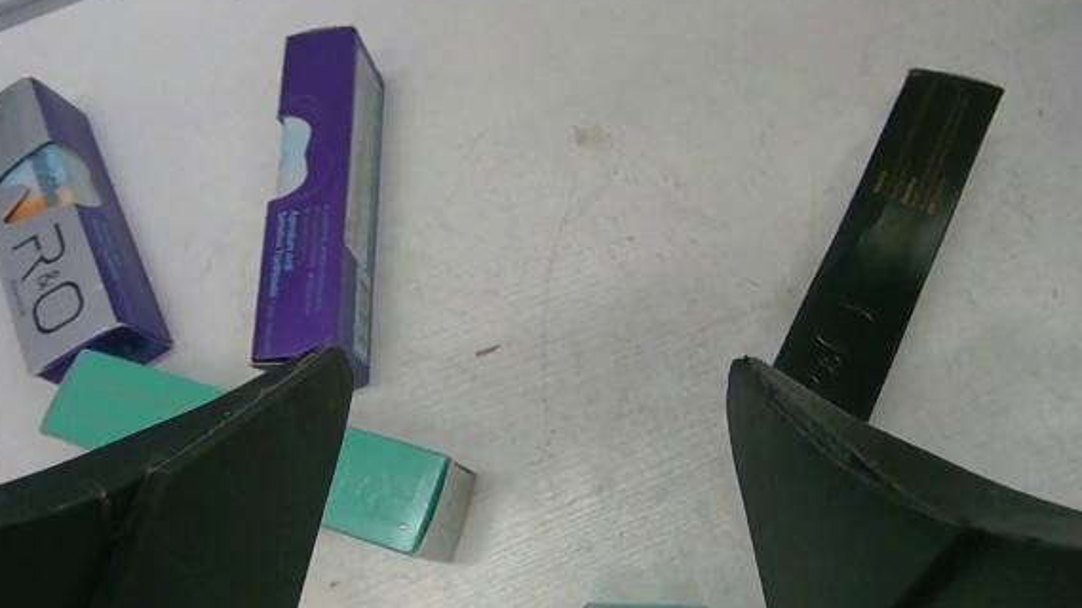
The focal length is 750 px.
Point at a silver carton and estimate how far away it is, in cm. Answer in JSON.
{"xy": [61, 230], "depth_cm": 37.7}
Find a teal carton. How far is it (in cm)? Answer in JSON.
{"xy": [375, 485], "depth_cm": 29.2}
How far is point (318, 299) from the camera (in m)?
0.331
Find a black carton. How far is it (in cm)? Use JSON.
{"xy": [896, 230], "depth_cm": 30.5}
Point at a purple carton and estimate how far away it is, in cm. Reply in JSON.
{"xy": [318, 221], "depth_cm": 34.7}
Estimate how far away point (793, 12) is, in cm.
41.9
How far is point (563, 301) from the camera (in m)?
0.367
